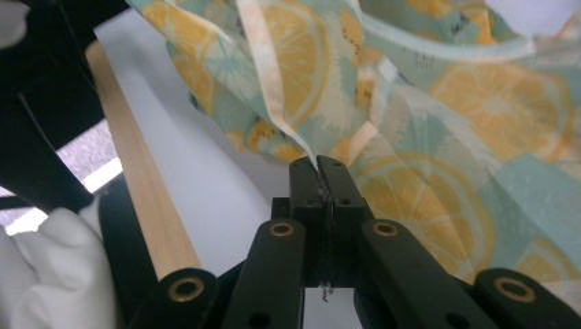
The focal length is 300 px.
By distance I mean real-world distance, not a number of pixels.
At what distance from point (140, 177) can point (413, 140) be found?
202 millimetres

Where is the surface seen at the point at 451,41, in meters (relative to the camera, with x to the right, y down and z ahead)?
(0.102, -0.078, 0.188)

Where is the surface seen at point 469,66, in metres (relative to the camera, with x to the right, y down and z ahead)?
(0.110, -0.060, 0.181)

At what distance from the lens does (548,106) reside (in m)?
0.163

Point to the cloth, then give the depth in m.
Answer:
[425,124], 0.168 m

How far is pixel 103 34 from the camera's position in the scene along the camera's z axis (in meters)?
0.368

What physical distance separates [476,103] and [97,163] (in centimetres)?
141.9

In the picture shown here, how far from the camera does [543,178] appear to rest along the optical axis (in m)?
0.137

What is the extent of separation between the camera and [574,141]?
14.9cm

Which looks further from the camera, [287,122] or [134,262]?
[134,262]

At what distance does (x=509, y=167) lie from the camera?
5.68 inches

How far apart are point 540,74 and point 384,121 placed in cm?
8.9

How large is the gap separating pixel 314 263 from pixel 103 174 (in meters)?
1.358

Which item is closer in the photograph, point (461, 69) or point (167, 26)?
point (167, 26)

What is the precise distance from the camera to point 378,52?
198 millimetres

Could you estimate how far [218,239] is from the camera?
0.174 metres

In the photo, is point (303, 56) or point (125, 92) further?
point (125, 92)

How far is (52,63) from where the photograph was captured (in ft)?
1.161
